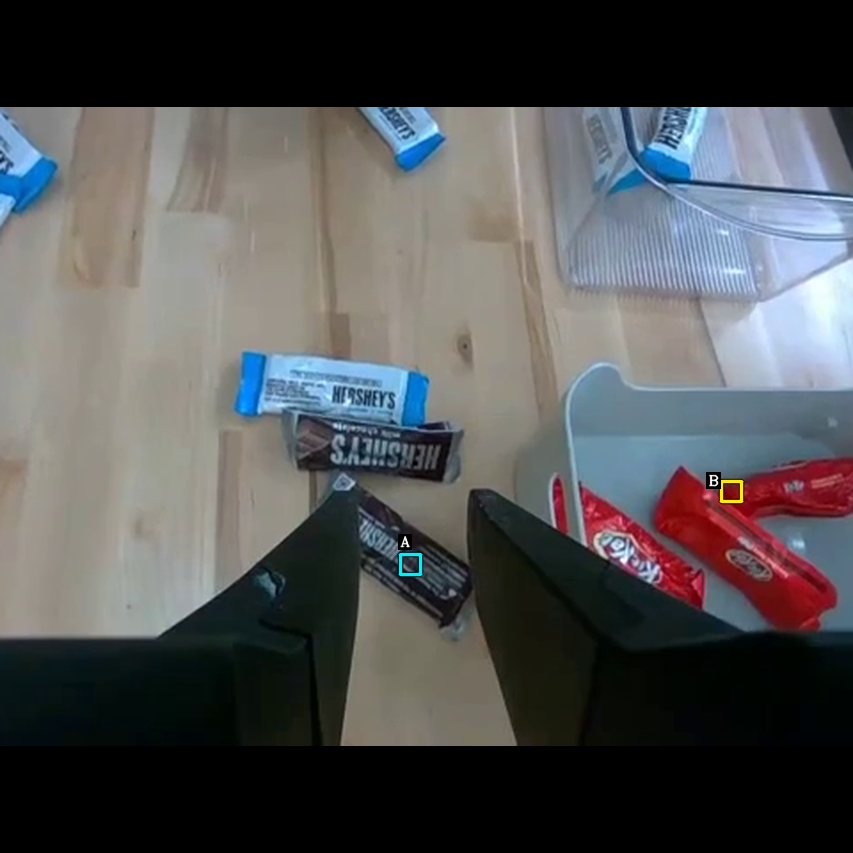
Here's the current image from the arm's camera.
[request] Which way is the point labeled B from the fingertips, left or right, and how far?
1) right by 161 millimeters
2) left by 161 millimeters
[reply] 1
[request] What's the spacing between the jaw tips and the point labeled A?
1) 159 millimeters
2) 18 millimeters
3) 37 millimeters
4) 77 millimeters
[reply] 1
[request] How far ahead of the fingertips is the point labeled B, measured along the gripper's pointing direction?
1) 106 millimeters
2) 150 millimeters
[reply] 2
